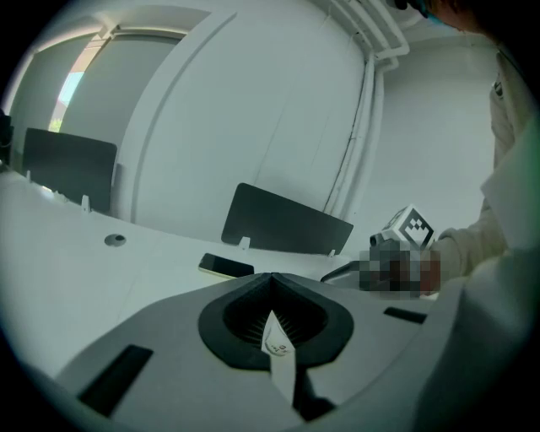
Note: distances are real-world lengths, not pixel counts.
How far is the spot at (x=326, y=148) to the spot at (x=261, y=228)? About 59.5 cm.
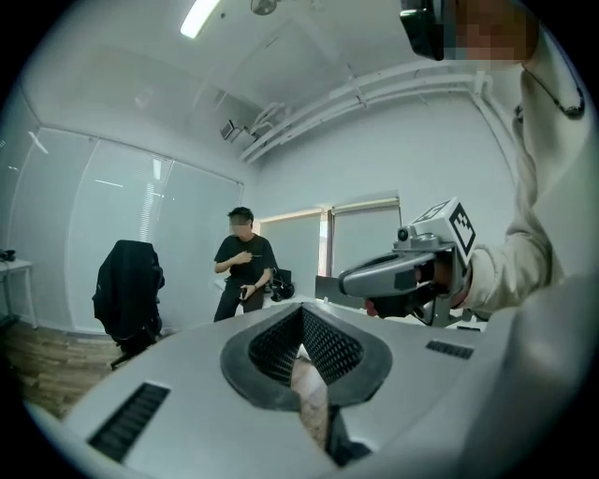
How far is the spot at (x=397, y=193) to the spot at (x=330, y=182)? About 67.3 cm.
